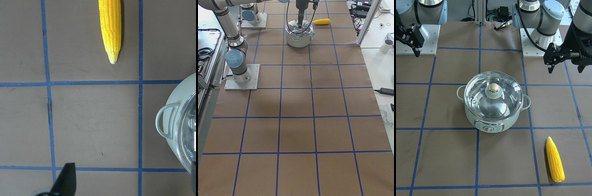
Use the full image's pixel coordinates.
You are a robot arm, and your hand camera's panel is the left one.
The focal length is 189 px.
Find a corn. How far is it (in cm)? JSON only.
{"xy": [110, 28], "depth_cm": 43.0}
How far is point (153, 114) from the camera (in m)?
0.490
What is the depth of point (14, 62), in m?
0.490
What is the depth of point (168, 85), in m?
0.477
